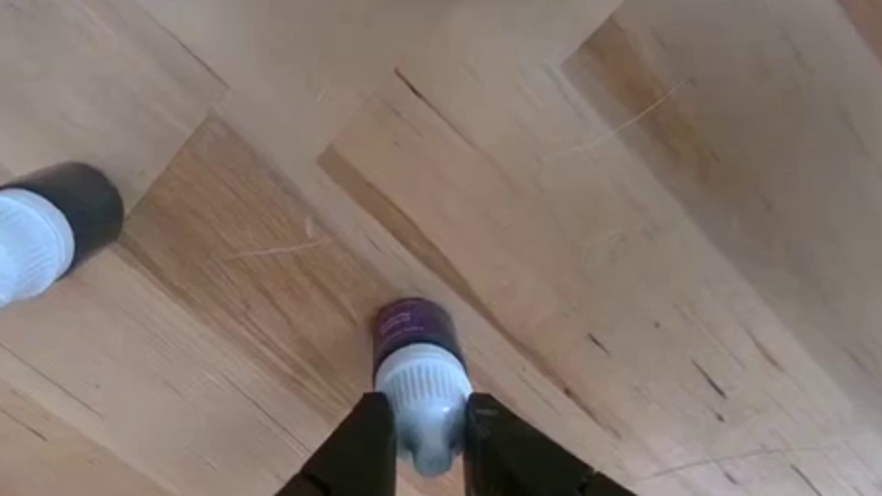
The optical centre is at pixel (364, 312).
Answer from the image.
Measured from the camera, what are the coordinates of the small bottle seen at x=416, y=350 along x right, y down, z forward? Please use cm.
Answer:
0.8, 0.7, 11.3
